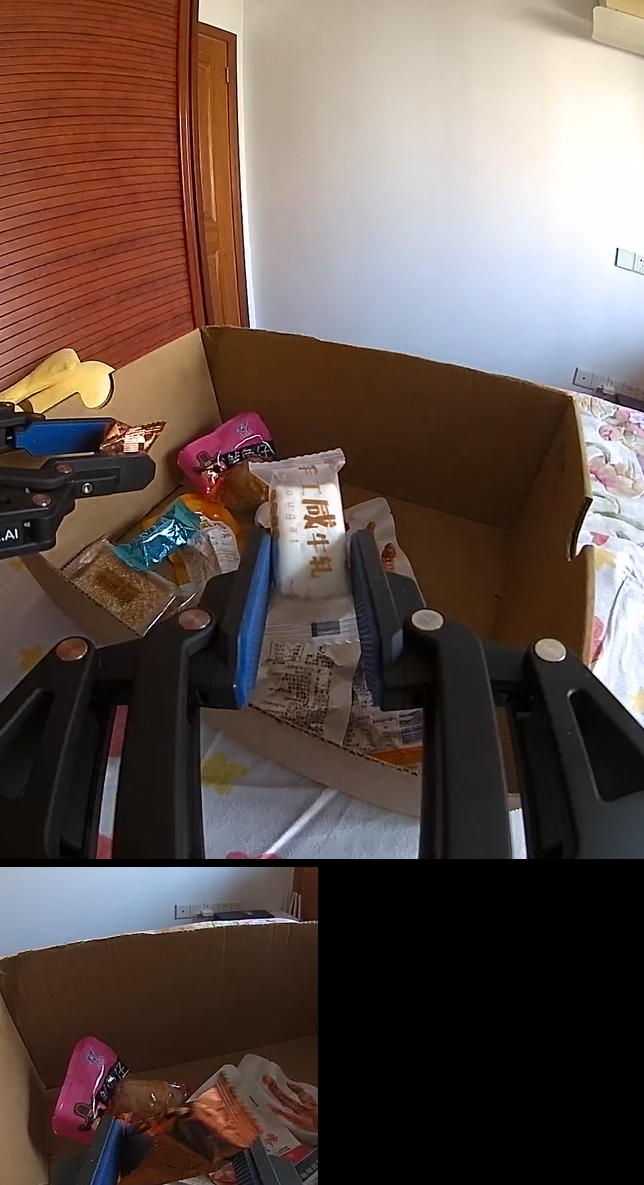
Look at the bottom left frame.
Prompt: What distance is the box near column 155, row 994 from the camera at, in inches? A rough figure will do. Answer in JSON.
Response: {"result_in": 10}

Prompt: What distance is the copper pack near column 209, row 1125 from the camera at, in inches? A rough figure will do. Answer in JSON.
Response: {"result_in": 4}

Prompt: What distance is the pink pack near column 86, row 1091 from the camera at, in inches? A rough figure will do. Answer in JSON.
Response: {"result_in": 8}

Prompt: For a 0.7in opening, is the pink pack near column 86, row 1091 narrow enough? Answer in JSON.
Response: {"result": false}

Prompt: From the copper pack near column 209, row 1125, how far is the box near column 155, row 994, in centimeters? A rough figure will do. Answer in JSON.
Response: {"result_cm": 16}

